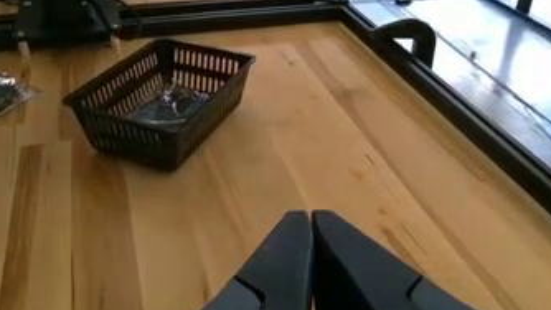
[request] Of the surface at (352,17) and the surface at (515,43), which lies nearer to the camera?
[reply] The surface at (352,17).
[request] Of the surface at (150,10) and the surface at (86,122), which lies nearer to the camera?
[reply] The surface at (86,122).
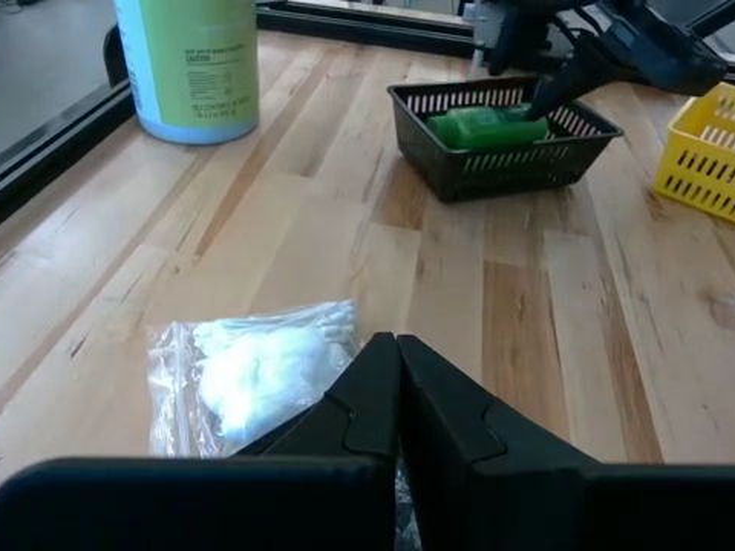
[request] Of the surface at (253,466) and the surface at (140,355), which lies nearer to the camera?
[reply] The surface at (253,466).
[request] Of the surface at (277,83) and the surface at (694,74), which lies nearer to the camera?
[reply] The surface at (694,74).
